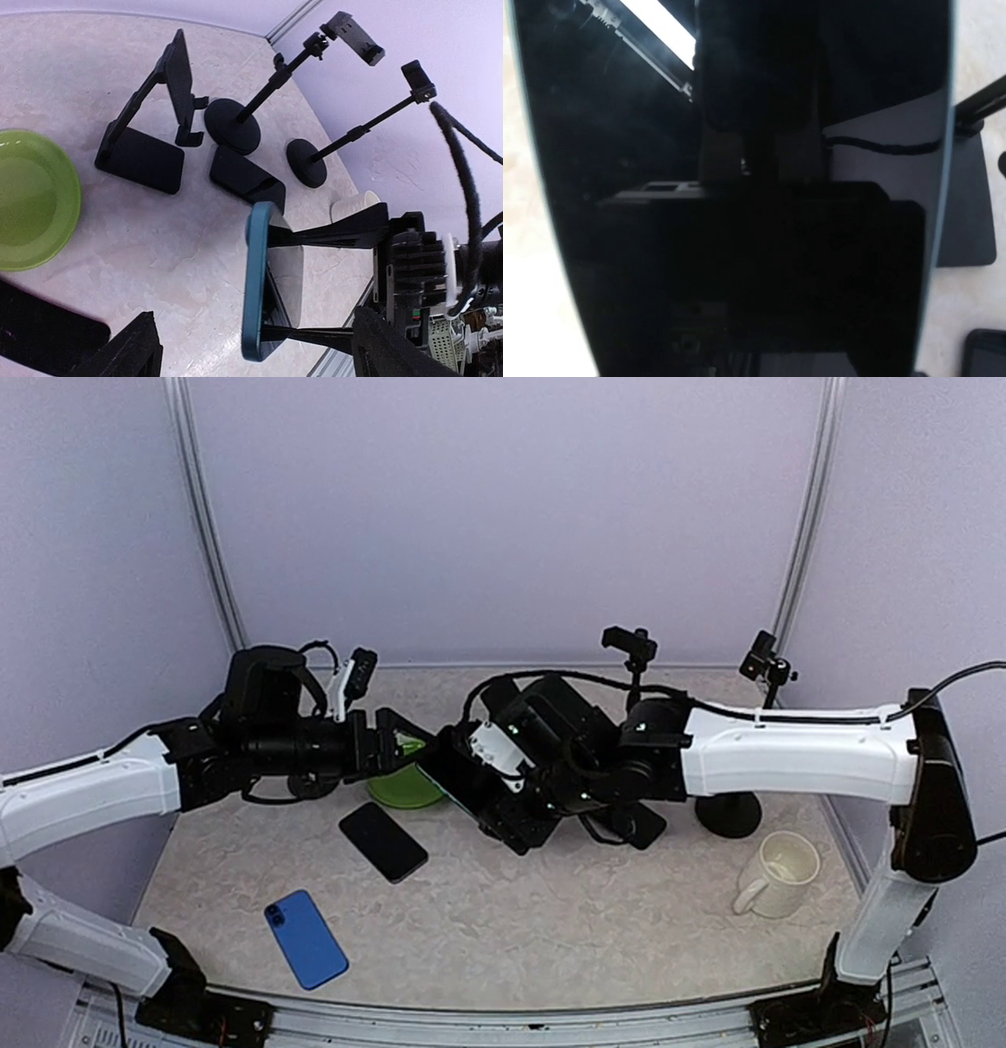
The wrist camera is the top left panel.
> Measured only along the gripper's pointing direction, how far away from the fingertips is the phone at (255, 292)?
14 mm
